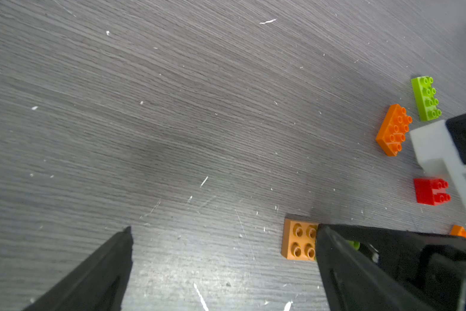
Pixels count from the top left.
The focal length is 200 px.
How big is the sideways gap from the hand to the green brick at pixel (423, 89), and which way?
right by 31.2 cm
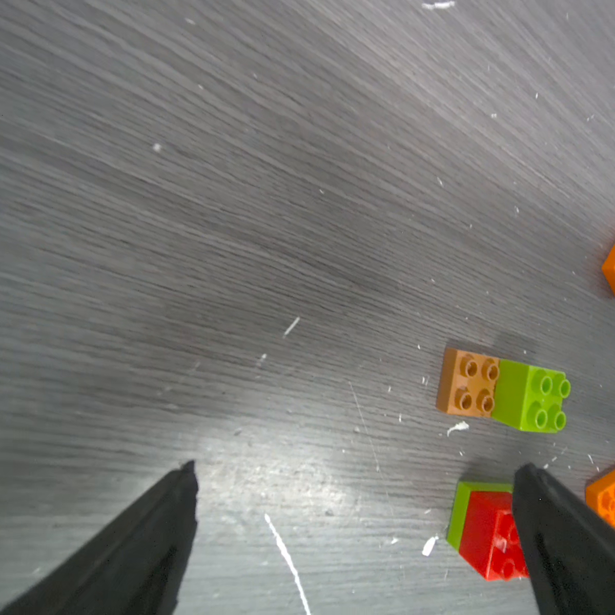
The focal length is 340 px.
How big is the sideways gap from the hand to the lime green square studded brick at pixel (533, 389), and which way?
right by 9.7 cm
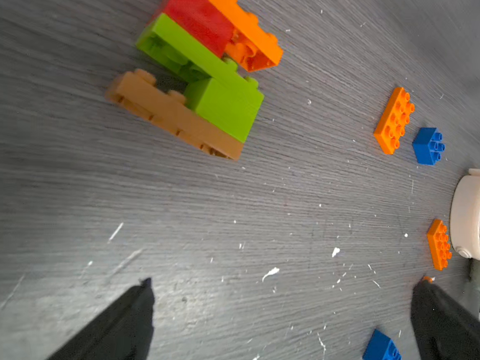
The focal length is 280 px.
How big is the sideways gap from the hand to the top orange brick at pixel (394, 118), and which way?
right by 12.4 cm
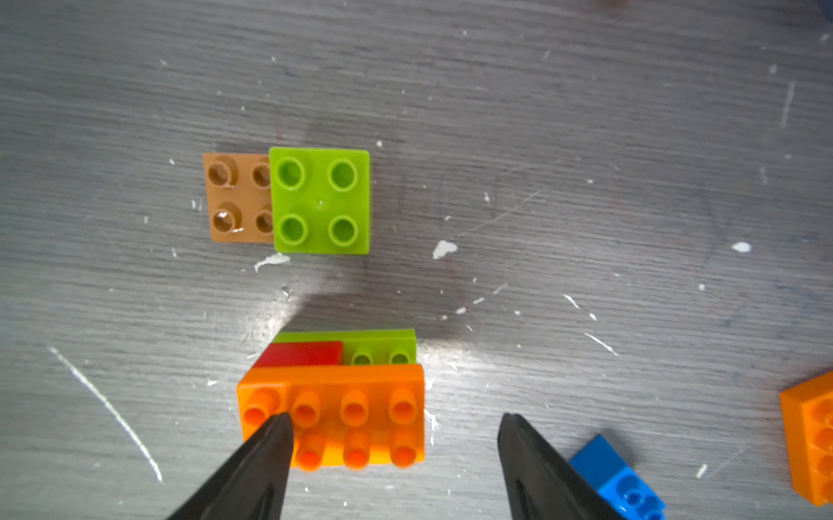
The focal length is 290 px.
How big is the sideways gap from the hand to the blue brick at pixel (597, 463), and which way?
right by 9.1 cm
